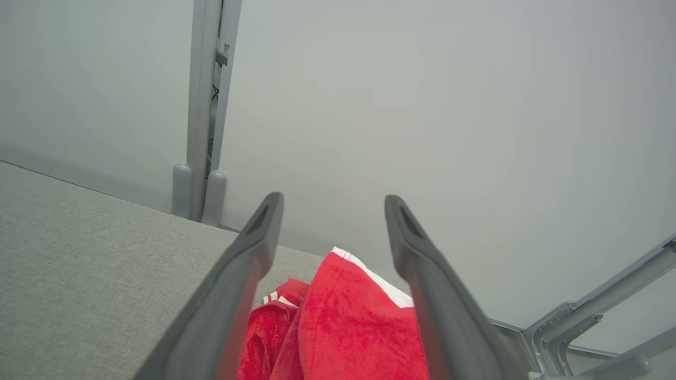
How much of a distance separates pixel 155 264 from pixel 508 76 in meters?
0.545

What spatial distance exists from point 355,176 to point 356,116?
0.128m

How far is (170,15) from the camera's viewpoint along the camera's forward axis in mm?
384

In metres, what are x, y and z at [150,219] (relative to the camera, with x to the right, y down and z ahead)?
(-0.204, 0.037, 0.282)

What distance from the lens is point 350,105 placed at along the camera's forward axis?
46.1 centimetres

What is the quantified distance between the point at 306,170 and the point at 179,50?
29.6 centimetres

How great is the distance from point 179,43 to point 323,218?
428mm

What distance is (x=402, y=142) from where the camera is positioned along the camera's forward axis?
0.497m

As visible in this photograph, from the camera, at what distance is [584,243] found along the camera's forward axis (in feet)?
1.974

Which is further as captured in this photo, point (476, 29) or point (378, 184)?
point (378, 184)

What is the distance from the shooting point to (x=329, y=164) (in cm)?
53.1

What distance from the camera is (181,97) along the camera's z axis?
17.98 inches

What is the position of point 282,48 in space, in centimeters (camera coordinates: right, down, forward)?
(-8.5, -22.0, 41.3)

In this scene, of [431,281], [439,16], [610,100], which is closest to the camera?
[431,281]

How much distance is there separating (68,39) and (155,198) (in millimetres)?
323

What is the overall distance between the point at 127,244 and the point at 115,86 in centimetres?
35.2

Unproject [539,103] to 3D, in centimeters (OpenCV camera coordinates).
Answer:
(34.6, -14.0, 43.2)

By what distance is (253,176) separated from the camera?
21.85 inches

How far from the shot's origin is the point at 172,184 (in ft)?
1.831

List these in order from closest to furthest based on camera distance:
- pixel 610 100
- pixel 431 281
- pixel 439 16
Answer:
pixel 431 281 → pixel 439 16 → pixel 610 100

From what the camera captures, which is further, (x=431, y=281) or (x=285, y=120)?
(x=285, y=120)

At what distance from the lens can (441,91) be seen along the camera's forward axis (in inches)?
17.24

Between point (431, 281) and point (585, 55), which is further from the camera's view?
point (585, 55)
